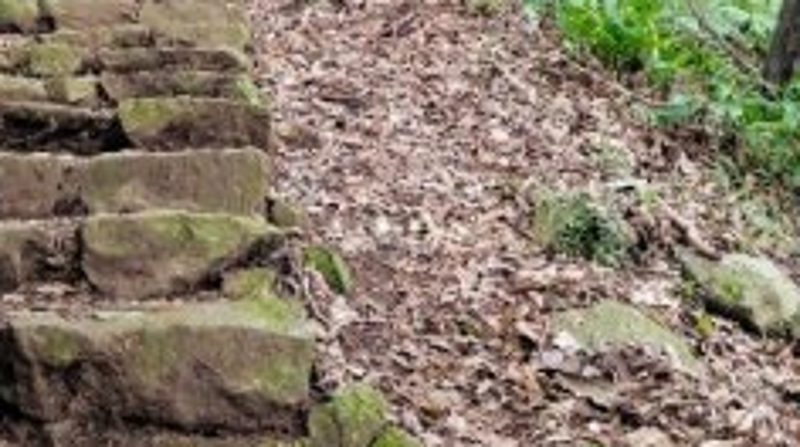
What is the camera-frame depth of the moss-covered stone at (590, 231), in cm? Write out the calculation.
Opposite edges: (532, 219), (635, 238)
Real size parallel to the image plane ≈ 39.7 cm
Size in pixels = √((635 − 532)² + (238 − 219)²) = 105 px
Focal length ≈ 1400 px
Distance = focal length × real size / size in pixels = 1400 × 39.7 / 105 = 529.3 cm
